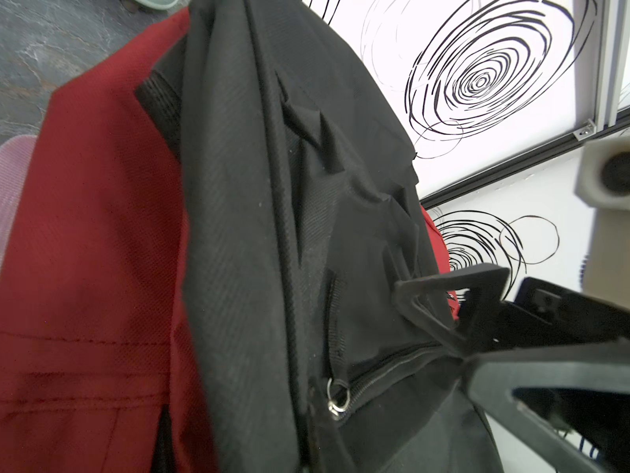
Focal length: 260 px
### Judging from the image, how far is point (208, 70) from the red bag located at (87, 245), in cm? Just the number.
7.6

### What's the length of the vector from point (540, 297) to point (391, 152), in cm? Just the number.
16.8

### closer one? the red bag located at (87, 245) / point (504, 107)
red bag located at (87, 245)

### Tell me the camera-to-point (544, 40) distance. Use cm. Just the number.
53.3

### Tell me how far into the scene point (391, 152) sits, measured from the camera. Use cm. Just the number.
28.1

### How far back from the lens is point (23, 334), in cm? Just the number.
7.8

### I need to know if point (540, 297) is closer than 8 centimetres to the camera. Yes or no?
No

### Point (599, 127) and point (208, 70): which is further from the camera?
point (599, 127)

